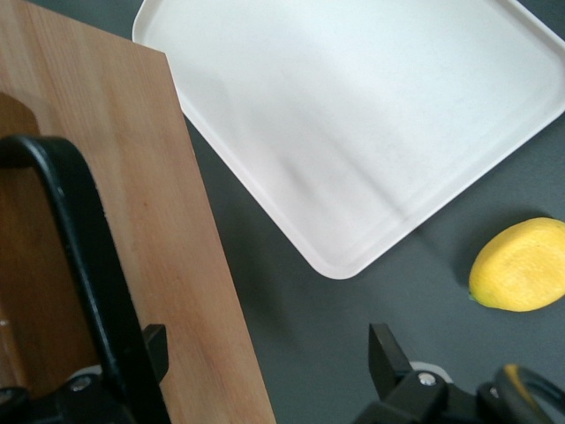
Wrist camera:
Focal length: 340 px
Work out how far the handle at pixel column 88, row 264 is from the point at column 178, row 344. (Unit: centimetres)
It's about 8.7 centimetres.
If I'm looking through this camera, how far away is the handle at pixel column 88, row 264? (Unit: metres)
0.099 metres from the camera.
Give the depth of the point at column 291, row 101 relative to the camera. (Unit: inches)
Estimated at 13.3 inches.
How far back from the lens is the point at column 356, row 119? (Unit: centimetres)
The depth is 31.5 centimetres.
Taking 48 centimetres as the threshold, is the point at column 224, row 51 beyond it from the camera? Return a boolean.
false
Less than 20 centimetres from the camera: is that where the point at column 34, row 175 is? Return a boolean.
true
